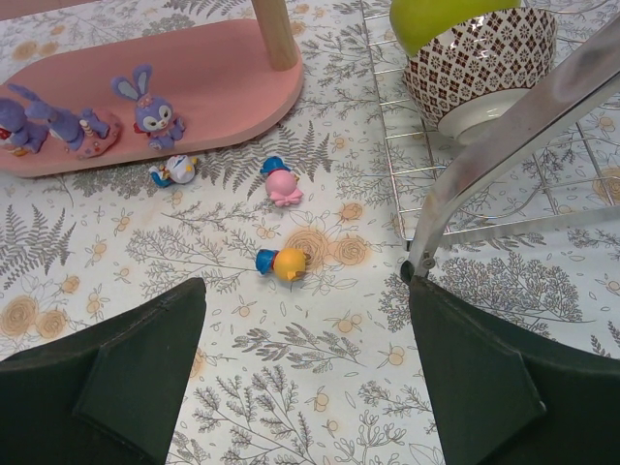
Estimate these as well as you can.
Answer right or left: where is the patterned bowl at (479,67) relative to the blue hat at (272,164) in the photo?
right
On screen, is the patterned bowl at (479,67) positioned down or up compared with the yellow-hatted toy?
up
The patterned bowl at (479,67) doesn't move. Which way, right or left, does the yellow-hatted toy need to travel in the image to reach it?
right
